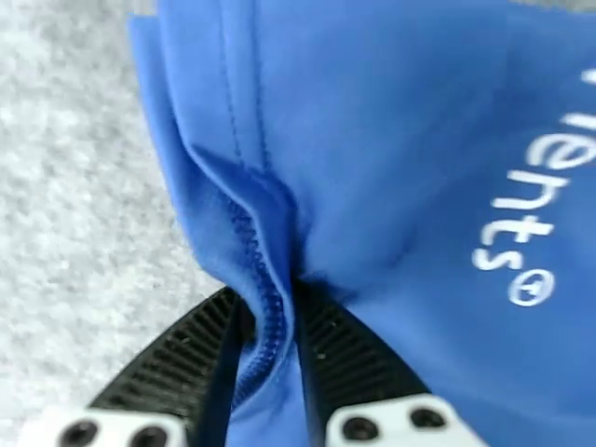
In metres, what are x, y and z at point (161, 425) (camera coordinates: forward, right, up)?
(0.073, -0.021, -0.035)

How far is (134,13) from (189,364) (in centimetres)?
7.4

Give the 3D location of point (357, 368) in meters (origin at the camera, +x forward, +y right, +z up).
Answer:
(0.090, 0.015, -0.032)

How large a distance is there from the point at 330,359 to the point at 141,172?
64mm

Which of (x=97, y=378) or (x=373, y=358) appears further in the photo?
(x=97, y=378)

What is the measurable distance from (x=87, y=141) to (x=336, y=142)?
0.059m

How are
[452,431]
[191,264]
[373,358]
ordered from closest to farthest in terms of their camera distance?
[452,431], [373,358], [191,264]

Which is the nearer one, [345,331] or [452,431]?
[452,431]

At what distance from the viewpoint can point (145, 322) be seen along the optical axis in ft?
0.437

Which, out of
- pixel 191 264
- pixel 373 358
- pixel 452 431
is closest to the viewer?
pixel 452 431

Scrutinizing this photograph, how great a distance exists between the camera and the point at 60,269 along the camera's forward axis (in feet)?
0.395

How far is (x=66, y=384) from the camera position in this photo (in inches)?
5.67

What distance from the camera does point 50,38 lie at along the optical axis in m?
0.089

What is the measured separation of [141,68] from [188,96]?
0.012 metres

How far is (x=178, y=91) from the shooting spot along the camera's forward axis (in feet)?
0.301

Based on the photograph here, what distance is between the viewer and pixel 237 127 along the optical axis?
0.314 ft

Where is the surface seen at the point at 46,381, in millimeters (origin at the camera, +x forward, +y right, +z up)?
(143, -81, -55)

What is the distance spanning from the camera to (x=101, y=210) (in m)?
0.111

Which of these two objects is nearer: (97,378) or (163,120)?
(163,120)

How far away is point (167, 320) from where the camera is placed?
0.134m

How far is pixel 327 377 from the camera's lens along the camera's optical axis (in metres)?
0.087

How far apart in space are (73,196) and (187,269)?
36 millimetres
